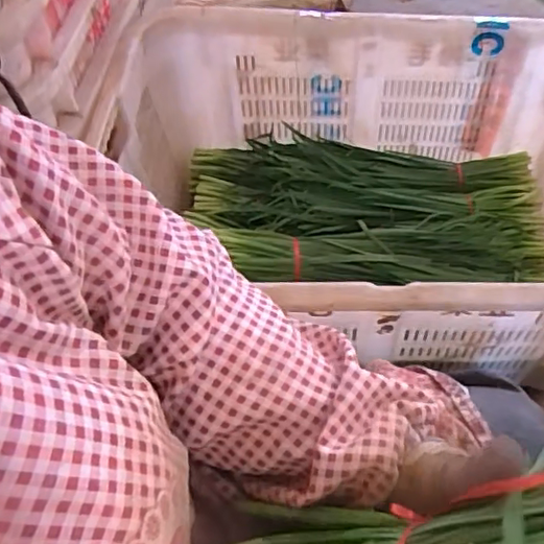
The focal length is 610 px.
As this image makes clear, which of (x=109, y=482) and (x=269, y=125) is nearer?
(x=109, y=482)

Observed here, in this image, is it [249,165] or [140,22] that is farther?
[249,165]

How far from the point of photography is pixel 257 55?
85.0 cm

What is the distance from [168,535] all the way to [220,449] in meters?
0.112

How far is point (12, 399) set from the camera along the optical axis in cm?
22.1

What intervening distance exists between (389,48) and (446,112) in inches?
6.24

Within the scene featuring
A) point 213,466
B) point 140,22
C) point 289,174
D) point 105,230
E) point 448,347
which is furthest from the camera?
point 289,174

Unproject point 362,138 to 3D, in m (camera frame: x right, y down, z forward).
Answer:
(0.153, -0.223, 0.973)

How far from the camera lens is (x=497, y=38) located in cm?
79.8

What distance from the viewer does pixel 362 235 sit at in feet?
2.739

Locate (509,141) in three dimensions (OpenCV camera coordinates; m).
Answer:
(0.397, -0.219, 0.944)

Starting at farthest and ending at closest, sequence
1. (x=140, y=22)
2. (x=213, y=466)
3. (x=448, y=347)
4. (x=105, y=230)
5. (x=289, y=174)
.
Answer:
(x=289, y=174) → (x=140, y=22) → (x=448, y=347) → (x=213, y=466) → (x=105, y=230)

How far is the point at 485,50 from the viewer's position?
813 mm

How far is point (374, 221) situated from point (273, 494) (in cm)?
56.9

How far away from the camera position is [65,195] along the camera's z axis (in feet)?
0.926

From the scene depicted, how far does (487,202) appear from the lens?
909 mm

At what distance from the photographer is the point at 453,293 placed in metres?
0.577

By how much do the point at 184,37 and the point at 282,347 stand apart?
600 mm

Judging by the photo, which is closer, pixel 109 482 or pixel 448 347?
pixel 109 482

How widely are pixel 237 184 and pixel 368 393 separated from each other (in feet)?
2.062

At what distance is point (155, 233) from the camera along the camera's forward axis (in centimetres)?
34.2

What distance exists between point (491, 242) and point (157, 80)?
1.774 ft

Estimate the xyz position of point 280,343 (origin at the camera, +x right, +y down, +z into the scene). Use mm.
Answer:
(8, 41, 375)
